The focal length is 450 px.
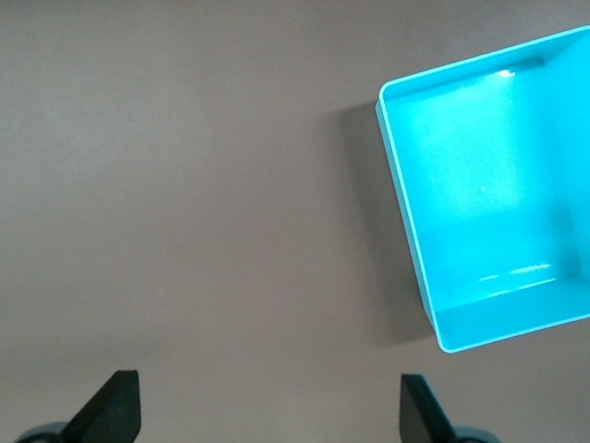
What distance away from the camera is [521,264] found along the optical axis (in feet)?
1.954

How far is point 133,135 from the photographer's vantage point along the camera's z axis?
0.589 m

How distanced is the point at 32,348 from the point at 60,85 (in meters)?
0.370

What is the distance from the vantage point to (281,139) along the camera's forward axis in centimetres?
58.4

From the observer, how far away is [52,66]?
1.899 feet

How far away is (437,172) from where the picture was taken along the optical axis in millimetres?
580

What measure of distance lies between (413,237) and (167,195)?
1.067ft

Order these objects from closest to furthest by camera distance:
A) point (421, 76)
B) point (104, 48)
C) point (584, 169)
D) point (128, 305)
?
point (421, 76)
point (584, 169)
point (104, 48)
point (128, 305)

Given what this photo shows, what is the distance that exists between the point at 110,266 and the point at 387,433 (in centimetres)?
46.1

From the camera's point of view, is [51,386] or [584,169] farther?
[51,386]

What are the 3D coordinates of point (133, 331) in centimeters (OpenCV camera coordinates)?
(-22.8, 15.6, 63.1)

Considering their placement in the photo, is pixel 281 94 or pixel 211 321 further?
pixel 211 321

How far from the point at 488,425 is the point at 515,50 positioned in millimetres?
510

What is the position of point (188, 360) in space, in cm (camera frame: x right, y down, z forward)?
(-15.2, 19.8, 63.6)

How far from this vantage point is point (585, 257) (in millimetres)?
570

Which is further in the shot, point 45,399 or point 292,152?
point 45,399

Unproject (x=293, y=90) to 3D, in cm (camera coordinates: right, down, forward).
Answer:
(-0.1, -16.9, 57.4)

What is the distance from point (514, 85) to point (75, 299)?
657mm

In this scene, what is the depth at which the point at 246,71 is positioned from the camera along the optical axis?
1.876 feet

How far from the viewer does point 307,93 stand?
574 mm

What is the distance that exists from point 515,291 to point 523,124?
0.223m

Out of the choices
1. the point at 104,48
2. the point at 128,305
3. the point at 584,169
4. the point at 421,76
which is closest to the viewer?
the point at 421,76

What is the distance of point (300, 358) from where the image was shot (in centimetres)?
63.0
